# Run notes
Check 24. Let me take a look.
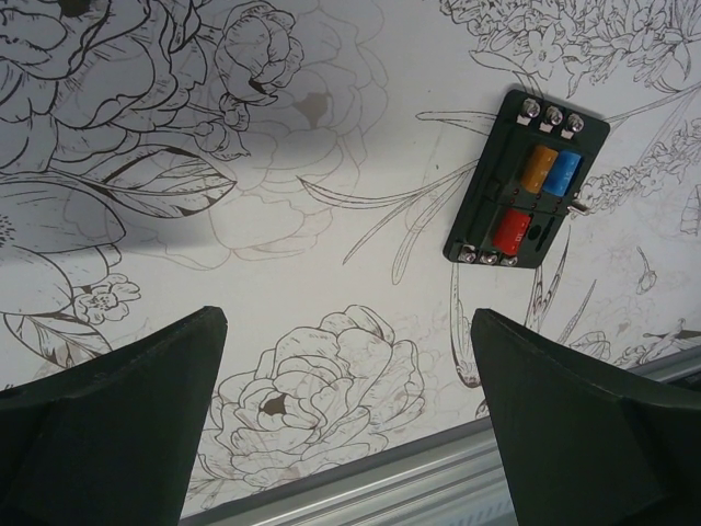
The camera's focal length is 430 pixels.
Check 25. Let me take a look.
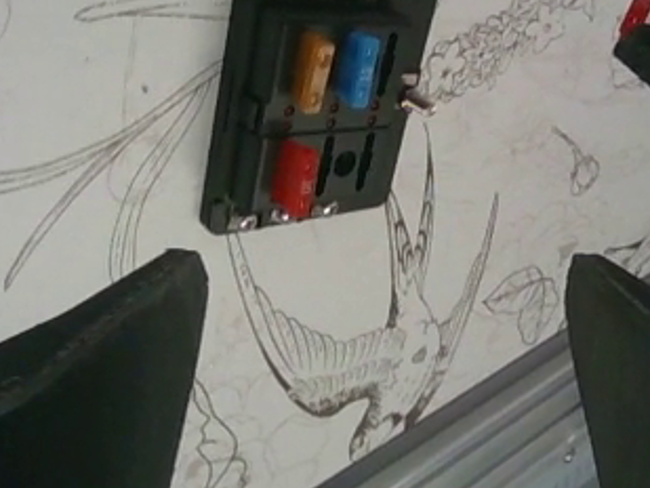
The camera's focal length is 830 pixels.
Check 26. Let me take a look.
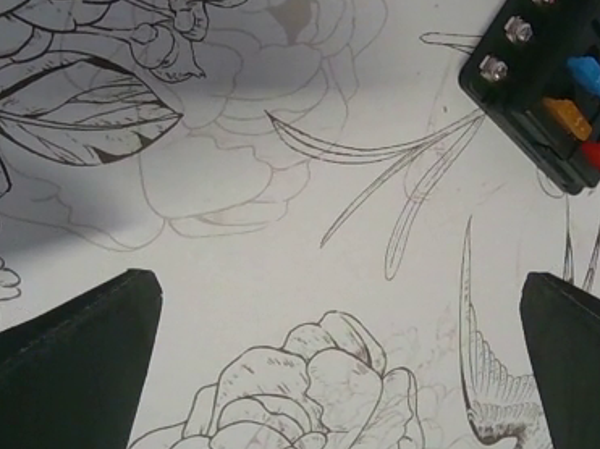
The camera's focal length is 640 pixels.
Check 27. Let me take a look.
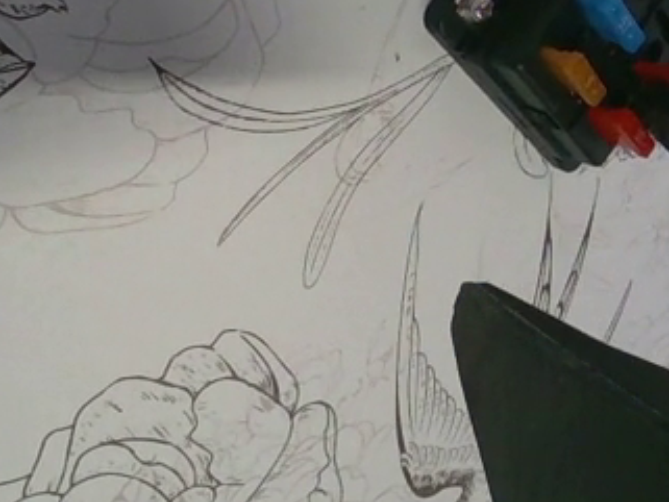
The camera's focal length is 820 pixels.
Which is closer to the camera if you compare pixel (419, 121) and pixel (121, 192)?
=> pixel (121, 192)
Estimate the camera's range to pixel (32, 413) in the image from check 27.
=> about 17.8 cm
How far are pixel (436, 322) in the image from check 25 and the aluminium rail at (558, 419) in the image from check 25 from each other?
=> about 17.1 cm
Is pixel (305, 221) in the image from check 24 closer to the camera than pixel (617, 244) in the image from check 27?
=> yes
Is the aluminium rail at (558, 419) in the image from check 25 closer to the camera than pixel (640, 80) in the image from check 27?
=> no
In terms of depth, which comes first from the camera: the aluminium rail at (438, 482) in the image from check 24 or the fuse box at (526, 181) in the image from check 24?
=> the fuse box
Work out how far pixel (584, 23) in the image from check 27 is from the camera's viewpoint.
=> about 19.8 cm
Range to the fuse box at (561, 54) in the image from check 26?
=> about 19.8 cm
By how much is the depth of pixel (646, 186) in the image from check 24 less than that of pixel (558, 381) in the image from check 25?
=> 19.3 cm
